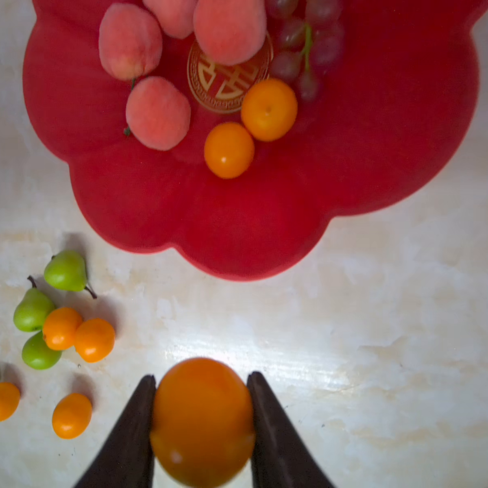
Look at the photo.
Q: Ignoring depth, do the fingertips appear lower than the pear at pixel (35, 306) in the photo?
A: yes
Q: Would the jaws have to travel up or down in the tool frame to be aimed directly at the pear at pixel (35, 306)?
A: down
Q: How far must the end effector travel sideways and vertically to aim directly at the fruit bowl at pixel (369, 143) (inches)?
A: right by 3.4 / up by 2.5
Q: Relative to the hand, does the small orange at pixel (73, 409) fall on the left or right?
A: left
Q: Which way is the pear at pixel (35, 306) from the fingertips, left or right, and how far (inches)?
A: left by 5.7
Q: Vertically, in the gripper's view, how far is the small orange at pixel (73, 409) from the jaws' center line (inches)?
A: down by 6.0
